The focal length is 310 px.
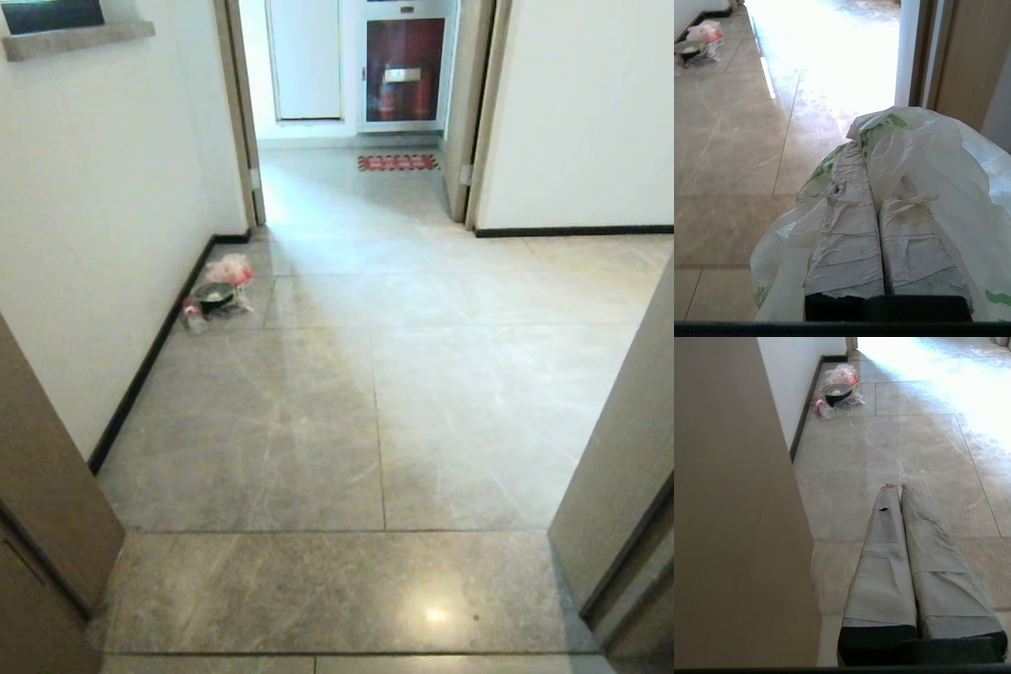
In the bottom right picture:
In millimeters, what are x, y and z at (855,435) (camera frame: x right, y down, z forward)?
(66, -335, 1465)

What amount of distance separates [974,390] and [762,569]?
67.24 inches

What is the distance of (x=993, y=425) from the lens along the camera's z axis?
1.421 m

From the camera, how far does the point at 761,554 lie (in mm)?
444

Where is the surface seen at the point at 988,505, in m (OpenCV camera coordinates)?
(0.522, -0.001, 1.052)

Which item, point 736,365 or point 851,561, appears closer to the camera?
point 736,365

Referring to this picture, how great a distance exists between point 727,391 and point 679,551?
19.7 centimetres

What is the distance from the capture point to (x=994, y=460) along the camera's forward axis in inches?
48.50

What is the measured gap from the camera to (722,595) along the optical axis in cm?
32.9

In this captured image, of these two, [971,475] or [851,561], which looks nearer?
[851,561]

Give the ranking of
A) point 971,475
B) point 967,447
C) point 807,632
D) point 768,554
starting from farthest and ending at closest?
point 967,447, point 971,475, point 807,632, point 768,554

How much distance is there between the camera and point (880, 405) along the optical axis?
1.663 meters

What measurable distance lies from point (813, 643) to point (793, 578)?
0.728 feet

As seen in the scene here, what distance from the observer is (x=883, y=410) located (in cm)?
160.9

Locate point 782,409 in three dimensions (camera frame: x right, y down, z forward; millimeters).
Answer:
(-238, -388, 1269)

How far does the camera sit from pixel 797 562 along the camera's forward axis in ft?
2.055

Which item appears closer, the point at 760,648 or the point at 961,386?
the point at 760,648

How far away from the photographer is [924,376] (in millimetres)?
1881

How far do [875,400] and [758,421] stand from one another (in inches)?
53.32

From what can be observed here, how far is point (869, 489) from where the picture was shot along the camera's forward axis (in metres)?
1.173

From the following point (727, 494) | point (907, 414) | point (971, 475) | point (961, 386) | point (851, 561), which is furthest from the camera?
point (961, 386)

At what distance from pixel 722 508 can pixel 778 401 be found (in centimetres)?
98.2

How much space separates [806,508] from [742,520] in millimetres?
748
